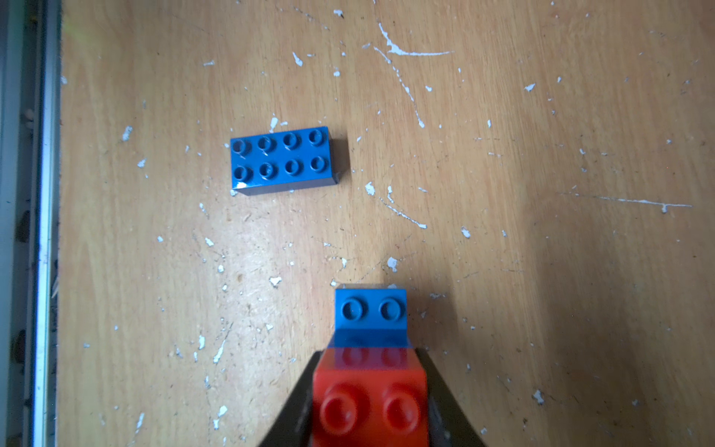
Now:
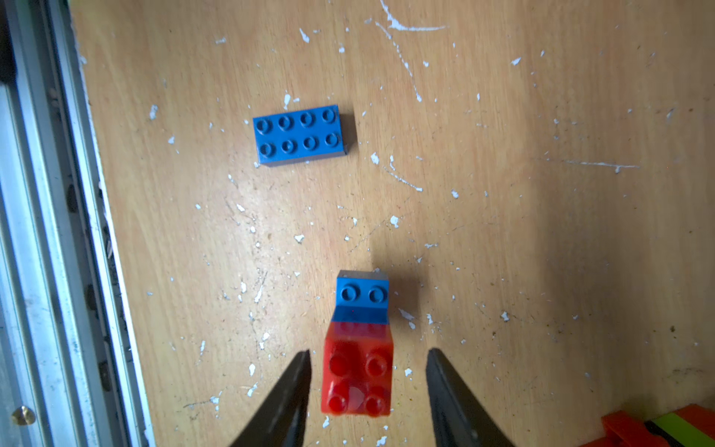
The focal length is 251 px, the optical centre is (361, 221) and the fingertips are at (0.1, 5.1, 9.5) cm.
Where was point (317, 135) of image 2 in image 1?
[302, 158]
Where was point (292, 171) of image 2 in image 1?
[273, 201]
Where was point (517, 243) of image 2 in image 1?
[548, 296]
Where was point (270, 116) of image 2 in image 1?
[250, 137]
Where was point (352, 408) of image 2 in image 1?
out of view
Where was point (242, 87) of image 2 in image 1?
[226, 109]
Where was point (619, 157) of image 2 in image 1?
[664, 194]
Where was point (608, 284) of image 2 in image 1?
[674, 356]
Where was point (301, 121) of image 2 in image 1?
[285, 143]
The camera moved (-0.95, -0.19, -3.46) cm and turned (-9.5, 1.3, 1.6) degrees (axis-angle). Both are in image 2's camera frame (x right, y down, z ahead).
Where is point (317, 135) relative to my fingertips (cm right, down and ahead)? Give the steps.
In image 1: (302, 158)
Lens distortion: small
Corrected for the turn = (302, 158) rotated by (9.5, -1.3, -1.6) degrees = (290, 113)
Shift in x = 290 − 317 = -27 px
Pixels from centre = 290 − 361 = -71 px
Depth = (focal length × move right − pixels from centre × move ahead) ÷ shift = (251 × (-0.95) − (-71) × (-3.46)) ÷ (-27) = (-238.45 − 245.66) ÷ (-27) = -484.11 ÷ (-27) = 17.9 cm
Right of the camera ≈ -3.2 cm
Down from the camera ≈ -5.7 cm
From the fingertips = (right, down, depth) − fingertips = (-3.2, -5.7, 17.9) − (0.1, 5.1, 9.5) = (-3.3, -10.8, 8.4) cm
Between the fingers? no
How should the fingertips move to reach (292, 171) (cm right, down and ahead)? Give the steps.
In image 1: (273, 201)
Lens distortion: small
Corrected for the turn = (273, 201) rotated by (9.5, -1.3, -1.6) degrees = (263, 160)
Shift in x = 263 − 292 = -29 px
Pixels from centre = 263 − 361 = -98 px
Depth = (focal length × move right − pixels from centre × move ahead) ÷ shift = (251 × (-0.95) − (-98) × (-3.46)) ÷ (-29) = (-238.45 − 339.08) ÷ (-29) = -577.53 ÷ (-29) = 19.9 cm
Right of the camera ≈ -5.5 cm
Down from the camera ≈ -3.7 cm
From the fingertips = (right, down, depth) − fingertips = (-5.5, -3.7, 19.9) − (0.1, 5.1, 9.5) = (-5.6, -8.8, 10.4) cm
Between the fingers? no
